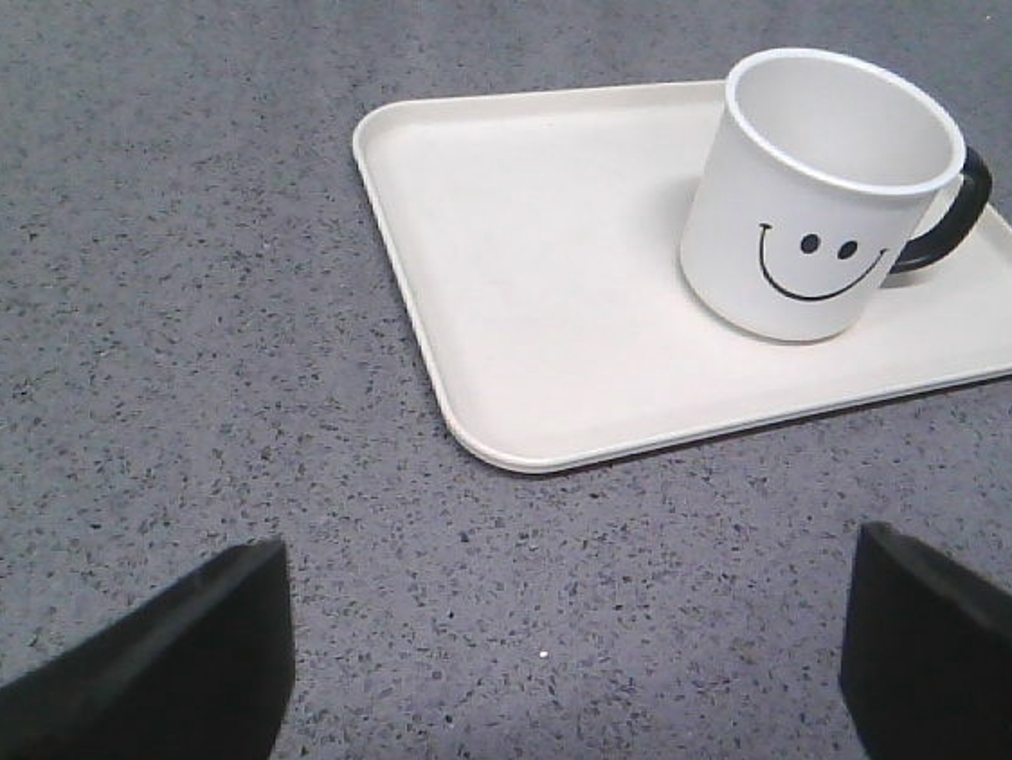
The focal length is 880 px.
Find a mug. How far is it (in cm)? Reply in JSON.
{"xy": [834, 153], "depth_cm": 37.2}
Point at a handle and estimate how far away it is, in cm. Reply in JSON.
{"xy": [939, 242], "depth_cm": 38.7}
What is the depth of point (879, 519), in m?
0.330
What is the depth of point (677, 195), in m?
0.433
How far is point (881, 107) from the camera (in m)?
0.356
